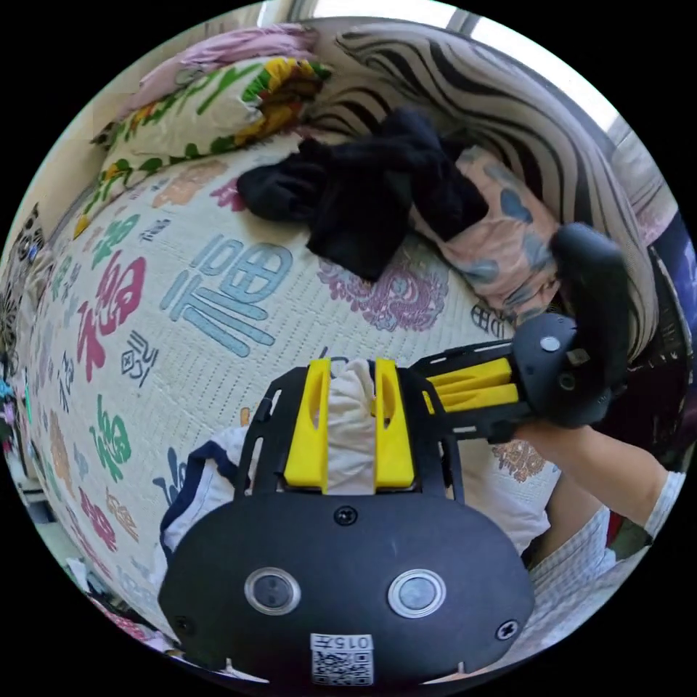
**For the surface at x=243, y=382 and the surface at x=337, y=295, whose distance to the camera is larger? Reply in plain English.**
The more distant is the surface at x=337, y=295.

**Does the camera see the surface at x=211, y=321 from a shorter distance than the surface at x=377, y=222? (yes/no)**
yes

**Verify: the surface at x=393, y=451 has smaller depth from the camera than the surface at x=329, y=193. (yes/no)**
yes

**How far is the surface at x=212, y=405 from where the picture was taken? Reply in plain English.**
Its depth is about 195 millimetres.

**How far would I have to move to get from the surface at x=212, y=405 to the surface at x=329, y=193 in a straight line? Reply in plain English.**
roughly 321 millimetres

